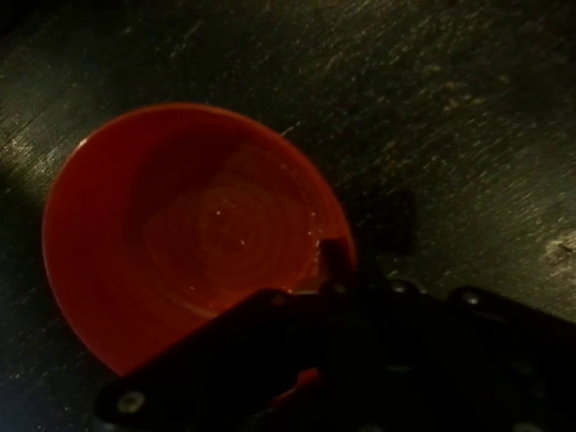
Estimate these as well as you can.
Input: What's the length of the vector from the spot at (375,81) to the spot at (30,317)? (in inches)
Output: around 8.6 inches
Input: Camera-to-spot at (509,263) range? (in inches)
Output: around 7.7 inches
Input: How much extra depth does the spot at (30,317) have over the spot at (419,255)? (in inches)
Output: around 1.5 inches
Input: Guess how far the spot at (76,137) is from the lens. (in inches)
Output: around 8.4 inches
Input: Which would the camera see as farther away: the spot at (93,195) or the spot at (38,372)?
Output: the spot at (38,372)
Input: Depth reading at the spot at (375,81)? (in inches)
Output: around 7.4 inches
